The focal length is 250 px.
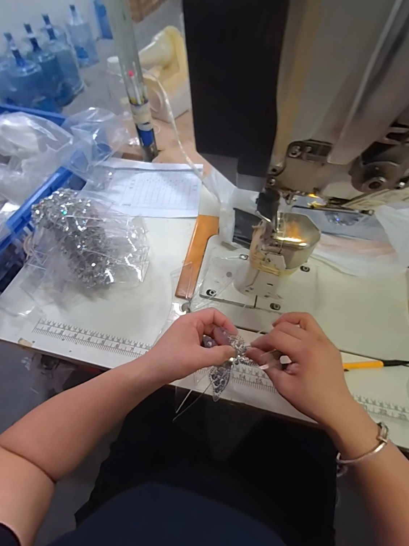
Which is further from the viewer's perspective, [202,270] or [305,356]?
[202,270]

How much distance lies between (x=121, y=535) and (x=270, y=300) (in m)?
0.338

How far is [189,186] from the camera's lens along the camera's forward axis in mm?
636

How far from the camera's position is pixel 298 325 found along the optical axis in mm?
309

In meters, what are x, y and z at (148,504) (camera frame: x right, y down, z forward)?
(-0.057, 0.235, 0.257)

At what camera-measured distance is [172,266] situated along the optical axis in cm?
49.8

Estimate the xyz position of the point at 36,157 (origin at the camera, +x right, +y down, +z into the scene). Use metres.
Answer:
(-0.378, -0.258, 0.568)

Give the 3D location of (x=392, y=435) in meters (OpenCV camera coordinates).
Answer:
(0.260, 0.225, 0.349)

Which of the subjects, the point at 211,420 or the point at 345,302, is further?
the point at 211,420

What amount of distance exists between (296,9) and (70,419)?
38.6 cm

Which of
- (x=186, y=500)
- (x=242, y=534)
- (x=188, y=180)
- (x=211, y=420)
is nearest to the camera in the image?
(x=242, y=534)

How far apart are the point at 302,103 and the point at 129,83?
22.15 inches

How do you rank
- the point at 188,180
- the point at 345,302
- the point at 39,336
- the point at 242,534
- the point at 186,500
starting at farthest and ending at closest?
the point at 188,180 → the point at 345,302 → the point at 39,336 → the point at 186,500 → the point at 242,534

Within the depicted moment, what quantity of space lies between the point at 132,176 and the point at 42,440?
572 mm

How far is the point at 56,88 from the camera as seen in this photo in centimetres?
212.0

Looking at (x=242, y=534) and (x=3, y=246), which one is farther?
(x=3, y=246)

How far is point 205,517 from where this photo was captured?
10.22 inches

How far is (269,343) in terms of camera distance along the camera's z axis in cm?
28.5

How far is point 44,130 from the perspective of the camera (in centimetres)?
64.4

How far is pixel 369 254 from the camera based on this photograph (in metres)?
0.462

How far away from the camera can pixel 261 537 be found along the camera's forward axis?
9.77 inches

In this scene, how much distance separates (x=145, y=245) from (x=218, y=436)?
0.432 metres

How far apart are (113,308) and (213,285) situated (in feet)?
0.605
